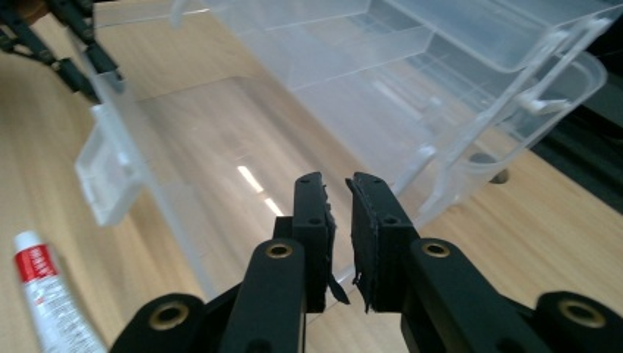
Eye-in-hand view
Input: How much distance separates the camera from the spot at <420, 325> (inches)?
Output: The z-distance from the camera to the spot at <420, 325> is 2.7 in.
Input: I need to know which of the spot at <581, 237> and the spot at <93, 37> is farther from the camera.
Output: Ranking the spot at <581, 237> and the spot at <93, 37> by depth, the farther comes out as the spot at <581, 237>.
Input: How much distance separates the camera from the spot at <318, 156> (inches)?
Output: From the lens, the spot at <318, 156> is about 13.9 in away.
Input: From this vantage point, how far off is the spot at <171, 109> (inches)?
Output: Seen from the camera, the spot at <171, 109> lies at a depth of 14.5 in.
